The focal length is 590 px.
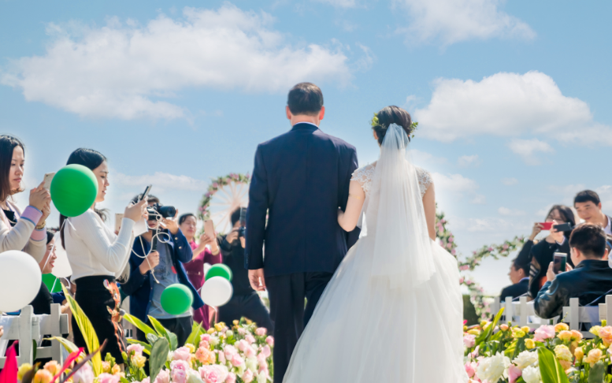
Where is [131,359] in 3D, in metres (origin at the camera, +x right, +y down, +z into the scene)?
(-0.79, 0.76, 2.71)

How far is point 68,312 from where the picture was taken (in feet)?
10.4

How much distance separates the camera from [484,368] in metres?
2.56

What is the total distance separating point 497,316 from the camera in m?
3.17

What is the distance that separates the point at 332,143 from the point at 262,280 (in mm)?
976

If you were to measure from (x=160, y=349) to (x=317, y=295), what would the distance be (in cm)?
150

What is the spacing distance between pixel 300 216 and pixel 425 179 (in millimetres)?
779

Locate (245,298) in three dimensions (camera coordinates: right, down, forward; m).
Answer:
(-0.68, 1.21, 6.72)

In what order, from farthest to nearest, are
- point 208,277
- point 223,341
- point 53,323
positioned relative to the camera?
1. point 208,277
2. point 223,341
3. point 53,323

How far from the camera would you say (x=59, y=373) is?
1589mm

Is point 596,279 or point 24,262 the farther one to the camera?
point 596,279

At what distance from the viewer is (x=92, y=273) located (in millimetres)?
3439

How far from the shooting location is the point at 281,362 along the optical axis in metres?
3.52

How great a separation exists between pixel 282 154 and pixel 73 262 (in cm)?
136

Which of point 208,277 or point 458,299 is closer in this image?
point 458,299

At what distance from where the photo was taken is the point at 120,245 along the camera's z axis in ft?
11.3

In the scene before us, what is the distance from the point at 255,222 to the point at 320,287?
1.84 ft

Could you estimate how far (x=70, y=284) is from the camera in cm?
364

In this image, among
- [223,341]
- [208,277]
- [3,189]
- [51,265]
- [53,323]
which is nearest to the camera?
[53,323]

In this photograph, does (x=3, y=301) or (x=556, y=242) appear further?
(x=556, y=242)

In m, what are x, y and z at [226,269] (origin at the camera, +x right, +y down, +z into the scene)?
(-0.86, 0.84, 6.45)

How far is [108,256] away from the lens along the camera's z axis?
134 inches

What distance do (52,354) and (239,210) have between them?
174 inches
